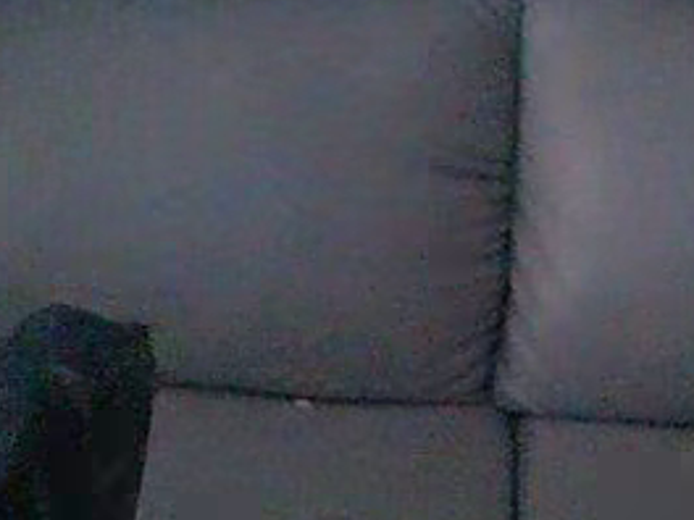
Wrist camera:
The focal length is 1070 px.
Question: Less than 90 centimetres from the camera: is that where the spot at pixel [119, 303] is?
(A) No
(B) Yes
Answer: (B) Yes

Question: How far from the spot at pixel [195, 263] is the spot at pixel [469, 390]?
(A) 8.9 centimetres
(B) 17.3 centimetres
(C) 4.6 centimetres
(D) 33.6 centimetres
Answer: (B) 17.3 centimetres

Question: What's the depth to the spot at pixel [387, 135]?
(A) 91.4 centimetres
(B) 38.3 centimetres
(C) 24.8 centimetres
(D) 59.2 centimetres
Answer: (D) 59.2 centimetres

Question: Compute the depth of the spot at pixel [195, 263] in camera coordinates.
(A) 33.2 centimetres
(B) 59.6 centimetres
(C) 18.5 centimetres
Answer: (B) 59.6 centimetres

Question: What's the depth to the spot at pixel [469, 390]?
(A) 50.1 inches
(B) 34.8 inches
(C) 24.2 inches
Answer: (C) 24.2 inches

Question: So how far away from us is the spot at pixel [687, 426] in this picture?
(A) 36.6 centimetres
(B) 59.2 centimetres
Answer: (B) 59.2 centimetres

